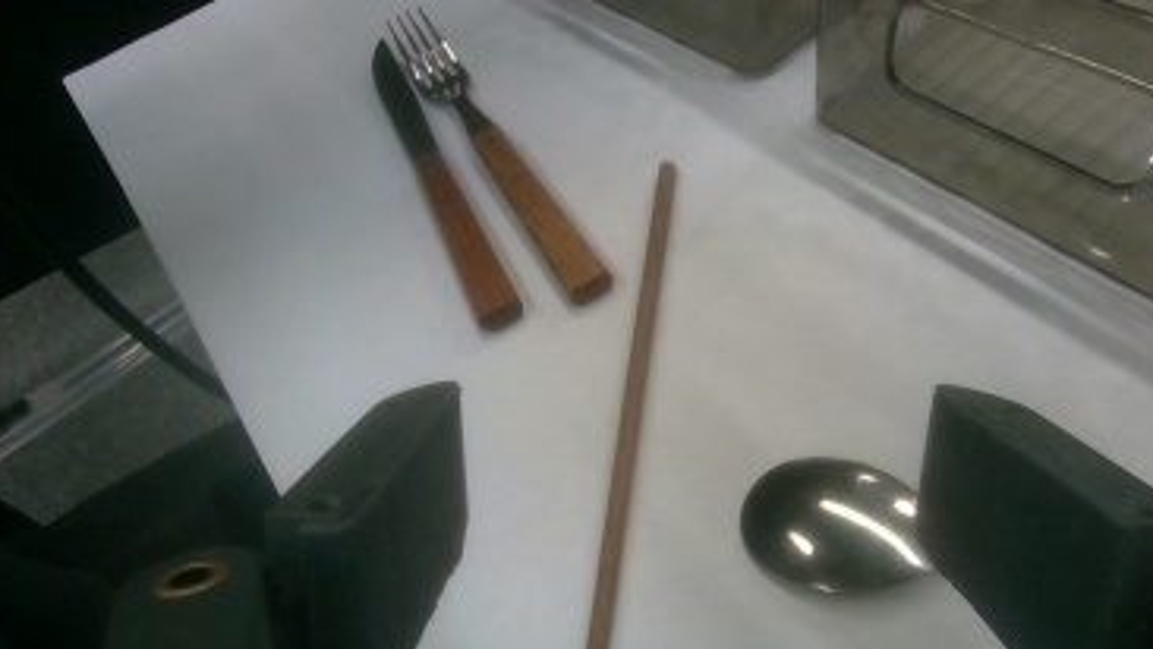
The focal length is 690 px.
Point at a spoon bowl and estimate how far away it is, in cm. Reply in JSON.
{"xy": [836, 524], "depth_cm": 18.3}
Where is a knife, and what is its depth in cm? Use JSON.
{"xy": [442, 196], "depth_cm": 27.1}
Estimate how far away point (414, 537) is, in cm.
8.0
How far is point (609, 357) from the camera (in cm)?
22.6
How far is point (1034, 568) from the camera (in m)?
0.076
